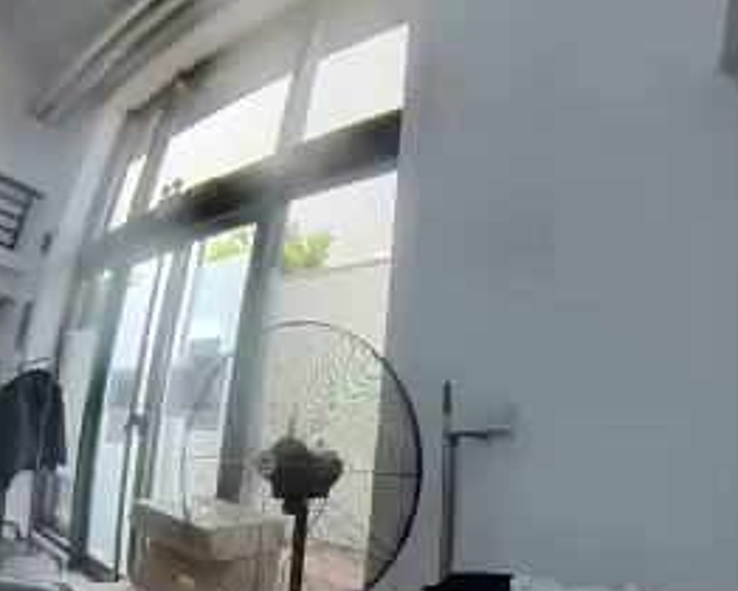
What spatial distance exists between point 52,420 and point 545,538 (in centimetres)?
336.5

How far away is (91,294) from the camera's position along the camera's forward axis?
3.641 meters

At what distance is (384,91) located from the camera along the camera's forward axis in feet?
8.115

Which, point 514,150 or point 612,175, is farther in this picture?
point 514,150

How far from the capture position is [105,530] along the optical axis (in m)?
2.359

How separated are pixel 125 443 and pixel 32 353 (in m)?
1.881

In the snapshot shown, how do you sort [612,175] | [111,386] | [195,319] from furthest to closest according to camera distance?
1. [111,386]
2. [195,319]
3. [612,175]

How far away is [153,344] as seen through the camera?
266.0 centimetres

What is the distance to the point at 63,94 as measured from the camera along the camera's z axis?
4.677m

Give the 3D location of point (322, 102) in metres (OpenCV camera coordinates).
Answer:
(-0.295, -1.264, 2.748)

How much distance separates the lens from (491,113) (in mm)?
1543

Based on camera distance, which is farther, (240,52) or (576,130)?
(240,52)

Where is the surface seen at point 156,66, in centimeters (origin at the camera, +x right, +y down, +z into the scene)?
(-219.6, -250.9, 413.9)

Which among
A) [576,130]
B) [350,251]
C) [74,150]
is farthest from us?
[74,150]

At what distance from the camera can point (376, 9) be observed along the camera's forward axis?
2.929m

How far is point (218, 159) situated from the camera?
3174 mm

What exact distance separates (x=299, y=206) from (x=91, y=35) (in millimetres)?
4475

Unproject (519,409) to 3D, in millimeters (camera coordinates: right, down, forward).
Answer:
(418, 303, 1103)

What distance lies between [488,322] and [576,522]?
2.016ft

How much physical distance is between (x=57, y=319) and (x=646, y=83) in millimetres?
4727

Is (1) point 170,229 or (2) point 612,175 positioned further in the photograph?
(1) point 170,229

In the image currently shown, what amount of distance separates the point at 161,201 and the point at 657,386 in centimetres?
332.0

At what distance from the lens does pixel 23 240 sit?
4569 millimetres
